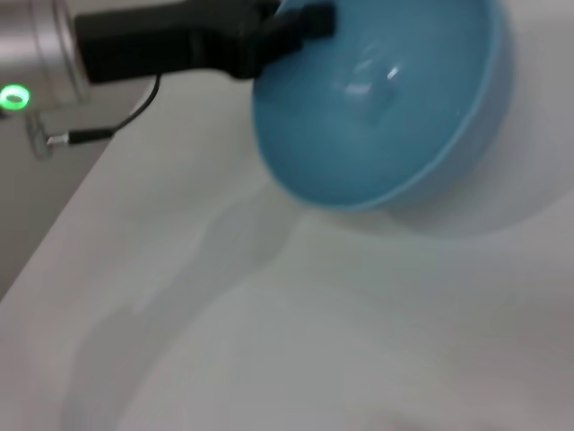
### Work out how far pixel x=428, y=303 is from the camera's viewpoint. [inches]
Looks like 12.7 inches.

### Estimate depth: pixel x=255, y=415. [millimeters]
Depth: 356 millimeters.

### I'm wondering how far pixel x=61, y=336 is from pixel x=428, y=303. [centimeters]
Close to 38.2 centimeters.

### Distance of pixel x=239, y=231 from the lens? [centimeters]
Roughly 45.4 centimeters from the viewpoint.

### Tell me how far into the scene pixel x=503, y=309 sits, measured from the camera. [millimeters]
I'd estimate 294 millimeters.

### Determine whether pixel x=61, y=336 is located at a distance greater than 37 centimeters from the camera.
yes

